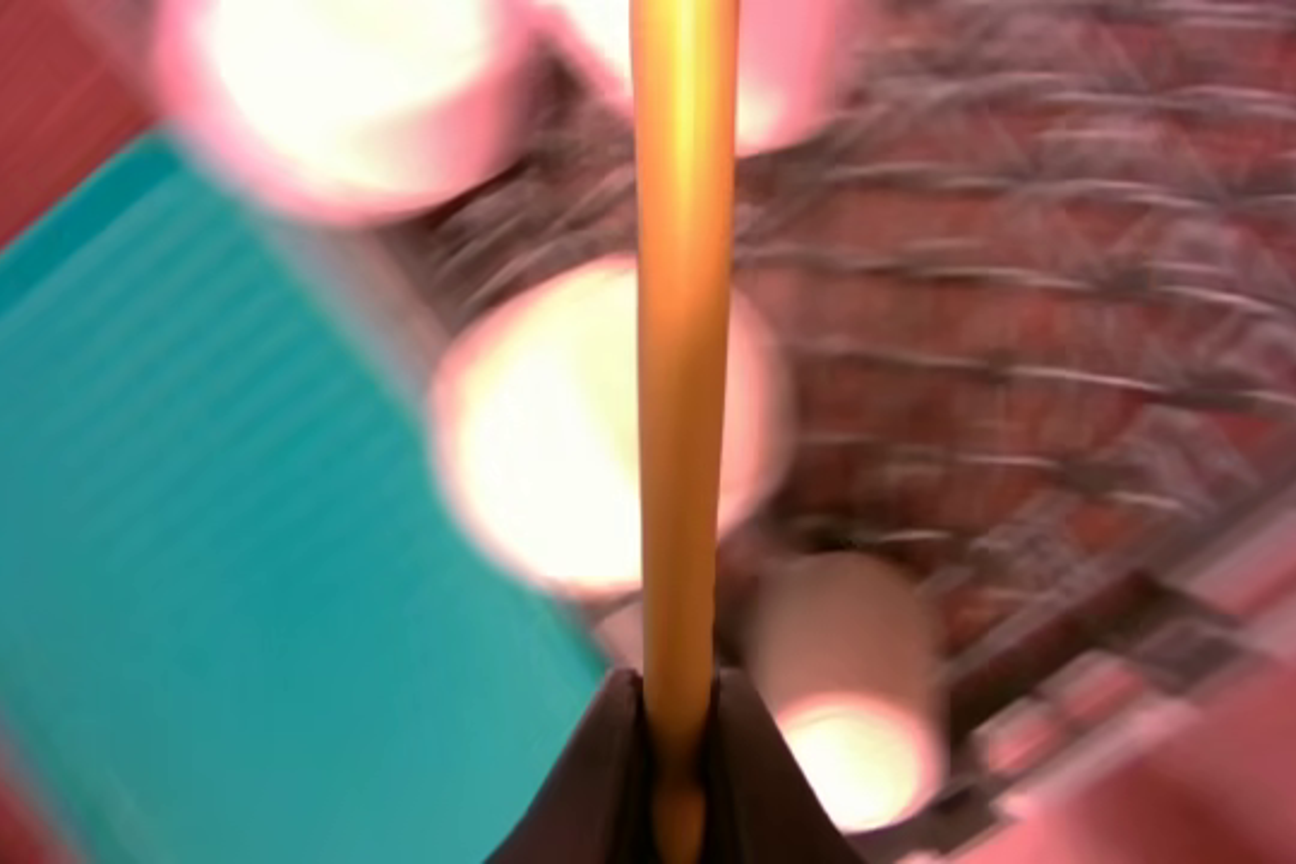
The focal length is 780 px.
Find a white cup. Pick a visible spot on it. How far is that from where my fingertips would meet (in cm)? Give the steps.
Where the fingertips would meet: at (673, 714), depth ≈ 9.5 cm
White cup: at (843, 639), depth ≈ 27.2 cm
Forward = object depth − fingertip depth = 27.2 − 9.5 = 17.7 cm
Right of the fingertips ≈ 5.9 cm
Down from the fingertips ≈ 3.9 cm
Distance = √(forward² + right² + down²) = √(17.7² + 5.9² + 3.9²) = 19.1 cm
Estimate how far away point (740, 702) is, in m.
0.083
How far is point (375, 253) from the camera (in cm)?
35.8
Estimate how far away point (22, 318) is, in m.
0.393
